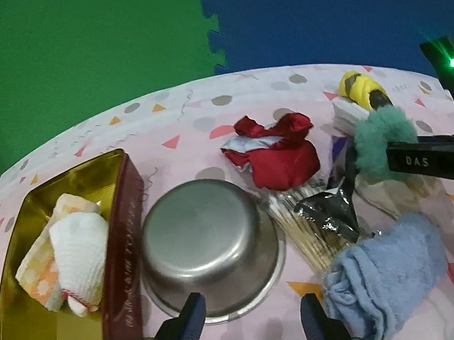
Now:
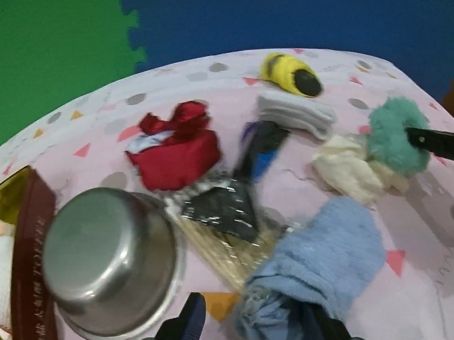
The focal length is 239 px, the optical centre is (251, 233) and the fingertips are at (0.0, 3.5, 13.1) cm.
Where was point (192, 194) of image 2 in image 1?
[296, 196]
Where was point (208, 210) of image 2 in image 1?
[316, 212]
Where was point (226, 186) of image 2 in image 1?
[333, 193]
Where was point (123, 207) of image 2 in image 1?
[237, 200]
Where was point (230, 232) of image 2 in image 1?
[336, 233]
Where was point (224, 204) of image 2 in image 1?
[330, 208]
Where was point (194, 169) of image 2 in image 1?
[300, 174]
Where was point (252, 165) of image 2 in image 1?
[353, 177]
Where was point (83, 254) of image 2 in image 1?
[196, 237]
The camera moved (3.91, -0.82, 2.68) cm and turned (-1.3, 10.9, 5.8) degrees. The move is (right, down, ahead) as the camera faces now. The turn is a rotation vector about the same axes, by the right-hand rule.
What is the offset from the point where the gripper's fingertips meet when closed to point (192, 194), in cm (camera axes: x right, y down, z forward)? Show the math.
Same point in image 1: (296, 196)
Lens distortion: small
With the camera's turn undone = (296, 196) rotated by (1.3, -10.9, -5.8) degrees = (246, 189)
Parallax in x = 246 - 192 = 54 px
Pixels from centre = 246 - 251 = -5 px
Depth = (focal length × move right - pixels from centre × move ahead) / parallax = (239 × 3.91 - (-5) × 2.68) / 54 = (934.49 - (-13.4)) / 54 = 947.89 / 54 = 17.6 cm
Right of the camera ≈ -4.5 cm
Down from the camera ≈ -3.0 cm
From the fingertips = (right, down, depth) - fingertips = (-4.5, -3.0, 17.6) - (0.0, 3.5, 13.1) = (-4.5, -6.5, 4.5) cm
Between the fingers? no
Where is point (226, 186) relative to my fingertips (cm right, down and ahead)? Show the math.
Same point in image 1: (333, 193)
Lens distortion: too large to triangulate
Estimated depth ≈ 14.4 cm
Right of the camera = (x - centre x) × depth / focal length = (226 - 251) × 14.4 / 239 = -1.5 cm
Down from the camera = (y - centre y) × depth / focal length = (186 - 233) × 14.4 / 239 = -2.8 cm
From the fingertips = (right, down, depth) - fingertips = (-1.5, -2.8, 14.4) - (0.0, 3.5, 13.1) = (-1.5, -6.3, 1.3) cm
Between the fingers? no
